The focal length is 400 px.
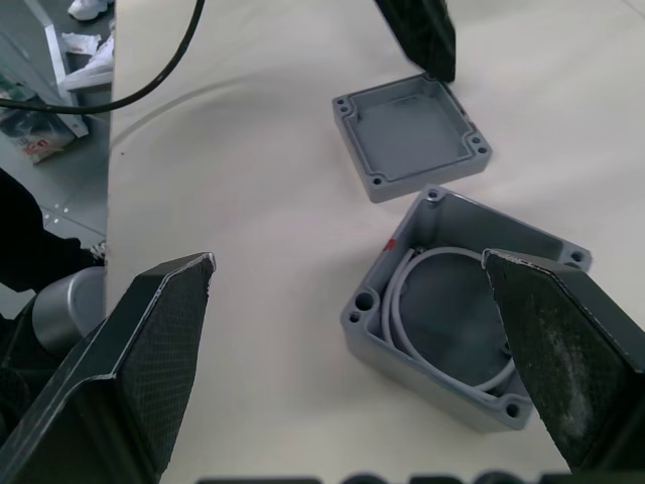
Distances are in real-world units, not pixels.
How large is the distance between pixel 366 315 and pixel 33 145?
1468 millimetres

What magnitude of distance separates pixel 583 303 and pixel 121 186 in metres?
0.26

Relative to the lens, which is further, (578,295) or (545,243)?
(545,243)

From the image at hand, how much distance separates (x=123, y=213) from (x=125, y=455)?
211mm

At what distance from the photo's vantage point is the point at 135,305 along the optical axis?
0.07 m

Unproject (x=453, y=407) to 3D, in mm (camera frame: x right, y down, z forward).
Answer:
(49, 64, 149)

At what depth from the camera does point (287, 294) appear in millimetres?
200

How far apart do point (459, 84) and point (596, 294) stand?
22.2 cm

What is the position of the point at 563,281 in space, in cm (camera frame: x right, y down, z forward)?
(4.5, 0.8, 7.2)

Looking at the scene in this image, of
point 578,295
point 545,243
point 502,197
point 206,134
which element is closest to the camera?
point 578,295

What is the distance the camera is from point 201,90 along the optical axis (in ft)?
0.95

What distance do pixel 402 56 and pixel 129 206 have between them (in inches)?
8.30

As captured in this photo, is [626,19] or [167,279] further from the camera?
[626,19]

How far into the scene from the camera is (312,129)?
0.26 metres

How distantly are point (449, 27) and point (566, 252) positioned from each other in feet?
0.50

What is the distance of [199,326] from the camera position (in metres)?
0.09

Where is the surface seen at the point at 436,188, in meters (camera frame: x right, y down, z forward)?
(0.048, -0.022, 0.169)

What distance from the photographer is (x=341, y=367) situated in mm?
179

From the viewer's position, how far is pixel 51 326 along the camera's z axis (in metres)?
0.33

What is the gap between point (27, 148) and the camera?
1.22 m

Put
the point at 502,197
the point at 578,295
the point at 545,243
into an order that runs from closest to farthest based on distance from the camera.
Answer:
the point at 578,295 < the point at 545,243 < the point at 502,197

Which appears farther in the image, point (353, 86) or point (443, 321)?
point (353, 86)

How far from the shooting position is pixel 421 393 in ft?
0.54
